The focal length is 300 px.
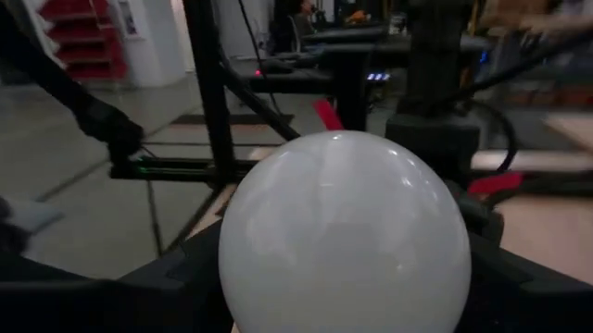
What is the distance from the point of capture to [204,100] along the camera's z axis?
1.754ft

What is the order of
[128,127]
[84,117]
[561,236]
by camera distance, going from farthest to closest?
[128,127] → [84,117] → [561,236]

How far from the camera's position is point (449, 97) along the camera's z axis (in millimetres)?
249

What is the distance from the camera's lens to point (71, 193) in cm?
186.1

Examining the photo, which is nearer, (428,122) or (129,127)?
(428,122)

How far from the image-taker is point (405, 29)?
262mm

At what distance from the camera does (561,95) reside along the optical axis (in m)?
2.037

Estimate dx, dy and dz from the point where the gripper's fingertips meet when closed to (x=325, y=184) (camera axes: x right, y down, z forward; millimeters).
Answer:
(-4, -15, -39)

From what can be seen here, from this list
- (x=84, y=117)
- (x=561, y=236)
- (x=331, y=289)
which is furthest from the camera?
(x=84, y=117)

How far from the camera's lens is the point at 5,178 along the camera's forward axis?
210.4 centimetres

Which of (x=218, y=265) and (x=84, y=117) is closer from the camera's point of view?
(x=218, y=265)

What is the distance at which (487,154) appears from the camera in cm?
62.7

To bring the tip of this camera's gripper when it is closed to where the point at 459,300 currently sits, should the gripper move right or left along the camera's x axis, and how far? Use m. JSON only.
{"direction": "right", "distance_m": 0.024}

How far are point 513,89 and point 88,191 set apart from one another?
2910 mm

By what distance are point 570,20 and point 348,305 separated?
2.544m

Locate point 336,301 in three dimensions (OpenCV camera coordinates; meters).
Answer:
(0.008, 0.027, 0.061)

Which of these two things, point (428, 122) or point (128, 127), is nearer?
point (428, 122)

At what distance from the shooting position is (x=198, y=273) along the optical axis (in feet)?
0.211

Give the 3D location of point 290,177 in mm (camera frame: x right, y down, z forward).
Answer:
(-2, 2, 73)

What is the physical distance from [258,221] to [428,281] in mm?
39

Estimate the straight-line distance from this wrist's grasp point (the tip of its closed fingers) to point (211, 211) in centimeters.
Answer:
43.3

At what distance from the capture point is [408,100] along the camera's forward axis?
0.269m

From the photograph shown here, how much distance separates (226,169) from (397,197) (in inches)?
21.83

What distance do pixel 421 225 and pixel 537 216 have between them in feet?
1.748

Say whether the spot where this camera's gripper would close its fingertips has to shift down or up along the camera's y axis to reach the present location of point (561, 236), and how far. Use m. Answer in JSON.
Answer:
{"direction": "down", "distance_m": 0.080}

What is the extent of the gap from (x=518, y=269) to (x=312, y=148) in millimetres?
53

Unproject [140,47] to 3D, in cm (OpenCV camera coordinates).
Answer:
(-208.5, -158.4, 392.4)
